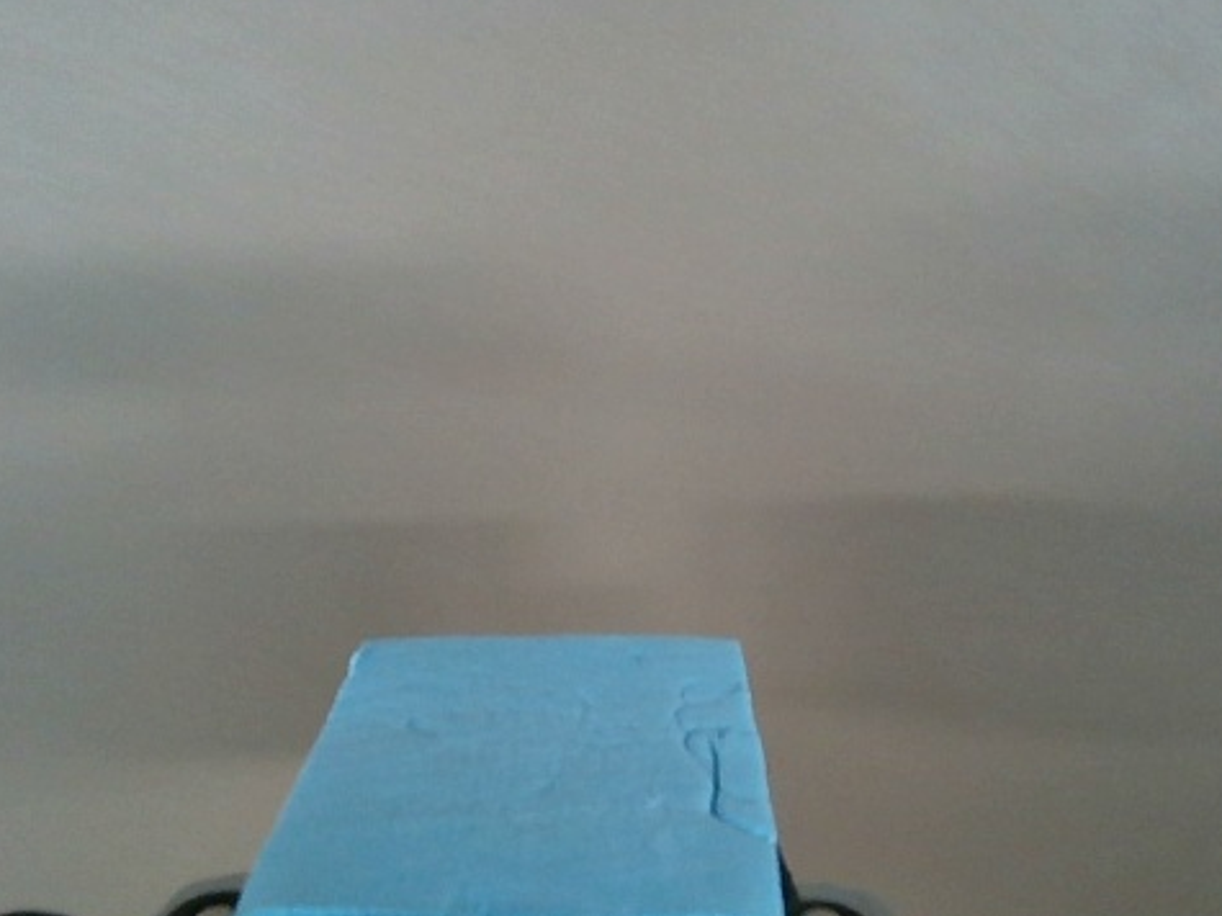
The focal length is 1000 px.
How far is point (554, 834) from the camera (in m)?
0.114
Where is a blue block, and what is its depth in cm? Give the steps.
Location: (513, 891)
Endpoints: (255, 867), (778, 867)
Apparent span = 778 - 255 = 523 px
True span ≈ 5.8 cm
Distance from the camera = focal length * true span / apparent span = 1000 * 5.8 / 523 = 11.1 cm
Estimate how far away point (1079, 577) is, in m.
0.256
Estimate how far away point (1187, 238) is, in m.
0.229
